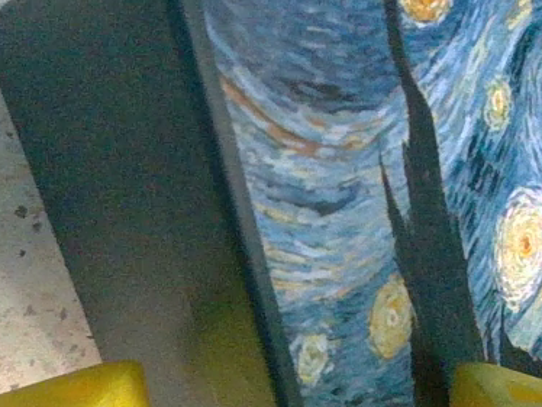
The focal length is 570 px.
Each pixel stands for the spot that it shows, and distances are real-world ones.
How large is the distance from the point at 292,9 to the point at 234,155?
18 mm

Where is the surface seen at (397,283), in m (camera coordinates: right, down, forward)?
(0.018, 0.011, 0.079)

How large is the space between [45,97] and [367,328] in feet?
0.206

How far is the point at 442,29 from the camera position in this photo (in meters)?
0.080

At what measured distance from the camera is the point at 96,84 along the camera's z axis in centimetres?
7.5

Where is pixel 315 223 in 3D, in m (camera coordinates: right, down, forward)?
(0.005, 0.002, 0.067)

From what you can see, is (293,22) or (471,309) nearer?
(293,22)

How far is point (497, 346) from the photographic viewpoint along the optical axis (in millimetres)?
100

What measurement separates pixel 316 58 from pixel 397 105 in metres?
0.016

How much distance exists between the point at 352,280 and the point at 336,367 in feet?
0.037

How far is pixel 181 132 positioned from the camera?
0.061 m

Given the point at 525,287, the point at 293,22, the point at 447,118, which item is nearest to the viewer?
the point at 293,22

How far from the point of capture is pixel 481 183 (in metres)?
0.091

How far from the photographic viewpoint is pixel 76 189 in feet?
0.323

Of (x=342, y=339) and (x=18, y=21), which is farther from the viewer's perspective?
(x=18, y=21)

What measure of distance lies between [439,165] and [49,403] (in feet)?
0.208

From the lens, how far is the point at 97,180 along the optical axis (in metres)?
0.088

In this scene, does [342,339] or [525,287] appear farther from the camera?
[525,287]

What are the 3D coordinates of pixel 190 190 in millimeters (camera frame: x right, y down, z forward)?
(-9, -2, 64)

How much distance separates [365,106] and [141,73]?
28 millimetres

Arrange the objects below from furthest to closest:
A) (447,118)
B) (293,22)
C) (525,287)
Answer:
(525,287) → (447,118) → (293,22)

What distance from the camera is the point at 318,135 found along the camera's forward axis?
6.6 cm

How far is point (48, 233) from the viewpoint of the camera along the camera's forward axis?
122mm
